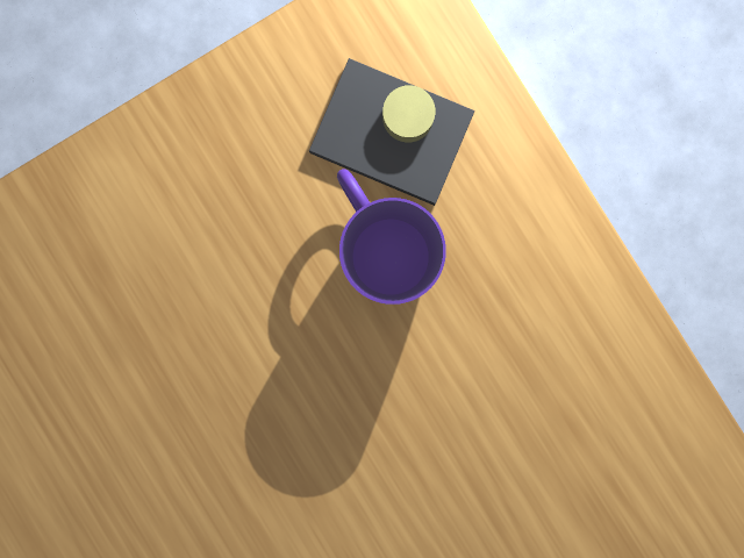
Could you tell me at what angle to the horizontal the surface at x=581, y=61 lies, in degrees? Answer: 0°
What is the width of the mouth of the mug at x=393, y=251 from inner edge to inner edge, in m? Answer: 0.069 m
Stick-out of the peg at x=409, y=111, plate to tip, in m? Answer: 0.017 m
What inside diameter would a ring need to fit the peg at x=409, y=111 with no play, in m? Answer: 0.039 m
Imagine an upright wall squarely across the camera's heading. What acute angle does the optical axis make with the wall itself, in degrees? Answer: 2°
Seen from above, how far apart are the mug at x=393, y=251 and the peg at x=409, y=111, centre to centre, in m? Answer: 0.108 m
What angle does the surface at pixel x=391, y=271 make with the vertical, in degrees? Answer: 90°
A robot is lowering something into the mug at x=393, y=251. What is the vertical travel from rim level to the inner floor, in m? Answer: 0.063 m
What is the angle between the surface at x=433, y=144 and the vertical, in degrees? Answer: 90°
